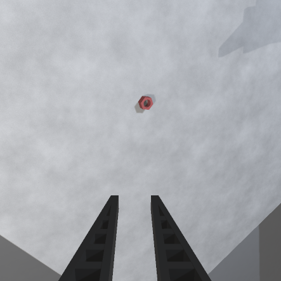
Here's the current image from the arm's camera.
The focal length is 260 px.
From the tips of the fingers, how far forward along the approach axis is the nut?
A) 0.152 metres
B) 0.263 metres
B) 0.263 metres
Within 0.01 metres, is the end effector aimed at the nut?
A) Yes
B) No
B) No
